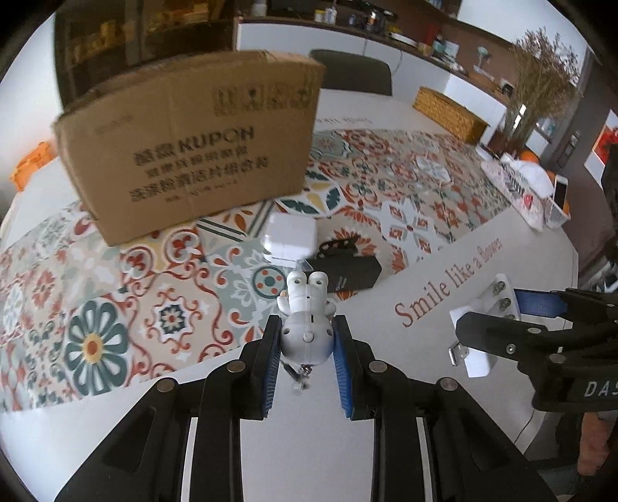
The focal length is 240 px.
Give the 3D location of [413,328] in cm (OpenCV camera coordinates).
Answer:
(9.8, 6.0, 19.6)

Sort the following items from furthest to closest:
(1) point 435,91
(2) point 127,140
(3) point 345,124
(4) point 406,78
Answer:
(4) point 406,78, (1) point 435,91, (3) point 345,124, (2) point 127,140

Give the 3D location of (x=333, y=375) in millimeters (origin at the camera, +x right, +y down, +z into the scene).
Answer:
(21, 86, 166)

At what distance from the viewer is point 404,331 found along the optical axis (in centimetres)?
19.4

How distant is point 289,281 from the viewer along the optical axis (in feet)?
0.413

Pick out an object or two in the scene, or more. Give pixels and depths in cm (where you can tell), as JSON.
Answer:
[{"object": "dark chair", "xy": [352, 75], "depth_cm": 60.2}, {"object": "white power adapter", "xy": [290, 238], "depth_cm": 19.6}, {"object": "black clip", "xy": [338, 245], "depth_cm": 22.4}, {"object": "wicker basket", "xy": [448, 114], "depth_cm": 55.0}, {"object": "brown cardboard box", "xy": [201, 155], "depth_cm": 17.0}, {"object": "phone", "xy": [560, 193]}]

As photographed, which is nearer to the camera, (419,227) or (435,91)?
(419,227)

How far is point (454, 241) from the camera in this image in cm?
27.2

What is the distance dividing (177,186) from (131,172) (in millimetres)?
47

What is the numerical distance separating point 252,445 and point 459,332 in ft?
0.504

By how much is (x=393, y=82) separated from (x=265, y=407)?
63.08 inches

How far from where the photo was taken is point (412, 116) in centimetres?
57.8

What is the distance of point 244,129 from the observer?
0.171m

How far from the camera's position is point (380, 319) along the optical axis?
198mm

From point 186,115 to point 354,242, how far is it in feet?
0.629

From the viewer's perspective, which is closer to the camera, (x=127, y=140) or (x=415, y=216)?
(x=127, y=140)

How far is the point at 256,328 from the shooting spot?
179 millimetres

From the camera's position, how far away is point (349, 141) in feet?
1.235
